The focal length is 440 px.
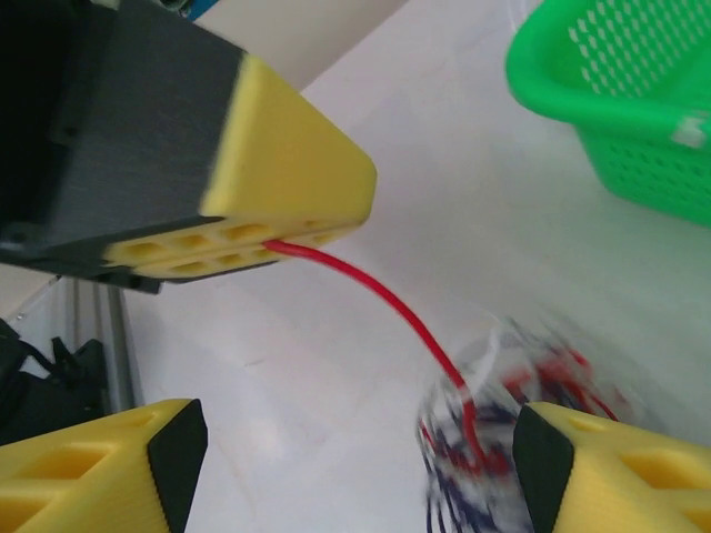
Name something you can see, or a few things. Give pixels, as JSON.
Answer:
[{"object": "red cable", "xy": [379, 290]}]

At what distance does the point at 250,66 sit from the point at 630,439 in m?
0.10

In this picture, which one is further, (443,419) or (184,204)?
(443,419)

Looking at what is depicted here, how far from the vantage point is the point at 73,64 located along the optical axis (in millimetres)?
95

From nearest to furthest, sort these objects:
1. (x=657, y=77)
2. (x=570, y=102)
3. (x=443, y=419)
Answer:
(x=570, y=102) < (x=443, y=419) < (x=657, y=77)

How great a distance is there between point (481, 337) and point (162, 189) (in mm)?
200

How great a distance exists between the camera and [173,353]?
1.206 feet

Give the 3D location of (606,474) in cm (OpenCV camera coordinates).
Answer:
(3.7, 3.0, 6.3)

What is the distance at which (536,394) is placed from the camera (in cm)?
21.0

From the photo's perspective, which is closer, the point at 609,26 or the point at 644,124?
the point at 644,124

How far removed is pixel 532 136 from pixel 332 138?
266 mm

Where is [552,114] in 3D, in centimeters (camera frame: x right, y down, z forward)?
(8.7, -6.7, 19.0)

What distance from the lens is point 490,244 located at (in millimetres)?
277

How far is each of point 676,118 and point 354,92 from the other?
1.275 feet

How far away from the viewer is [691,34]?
269 mm

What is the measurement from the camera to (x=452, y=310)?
0.860 feet

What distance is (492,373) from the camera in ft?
0.74

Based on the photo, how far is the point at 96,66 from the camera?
0.10 metres
